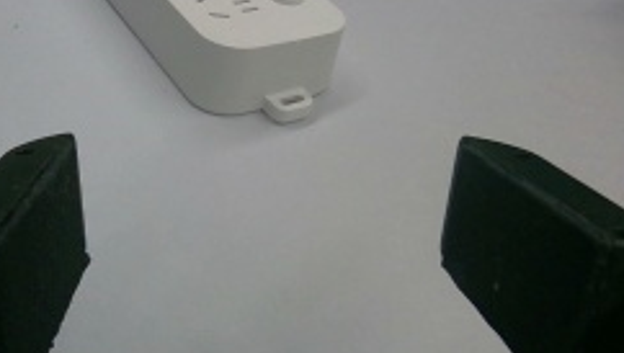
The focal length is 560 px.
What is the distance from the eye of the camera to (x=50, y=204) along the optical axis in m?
0.085

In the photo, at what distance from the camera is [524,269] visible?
0.092 metres

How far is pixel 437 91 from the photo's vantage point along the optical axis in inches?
10.86

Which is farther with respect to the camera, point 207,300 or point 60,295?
point 207,300

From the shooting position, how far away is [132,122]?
20.9 cm

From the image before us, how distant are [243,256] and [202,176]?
0.123 ft

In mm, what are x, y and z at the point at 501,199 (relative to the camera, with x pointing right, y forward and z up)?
(30, 97, -4)

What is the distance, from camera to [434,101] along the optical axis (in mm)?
269

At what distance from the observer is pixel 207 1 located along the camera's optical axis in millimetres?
222

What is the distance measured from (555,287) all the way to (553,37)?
29.9 cm

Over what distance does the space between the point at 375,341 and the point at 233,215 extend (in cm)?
6.1

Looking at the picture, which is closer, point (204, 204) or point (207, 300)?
point (207, 300)

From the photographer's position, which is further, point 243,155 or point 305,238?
point 243,155

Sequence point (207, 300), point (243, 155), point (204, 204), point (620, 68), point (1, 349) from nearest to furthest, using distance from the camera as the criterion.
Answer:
point (1, 349) → point (207, 300) → point (204, 204) → point (243, 155) → point (620, 68)

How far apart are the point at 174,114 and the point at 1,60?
7.7 cm

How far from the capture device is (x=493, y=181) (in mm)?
99

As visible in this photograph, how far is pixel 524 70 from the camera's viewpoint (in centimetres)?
31.1

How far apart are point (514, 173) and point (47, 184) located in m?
0.075

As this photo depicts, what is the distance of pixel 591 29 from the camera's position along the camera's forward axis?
1.216 ft

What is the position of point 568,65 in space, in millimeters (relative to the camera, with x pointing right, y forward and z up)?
(135, 327, 59)

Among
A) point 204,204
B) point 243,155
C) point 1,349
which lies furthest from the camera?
point 243,155

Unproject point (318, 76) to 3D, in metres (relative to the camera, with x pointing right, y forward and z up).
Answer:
(0.002, 0.239, 0.042)

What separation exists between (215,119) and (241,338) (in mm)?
98
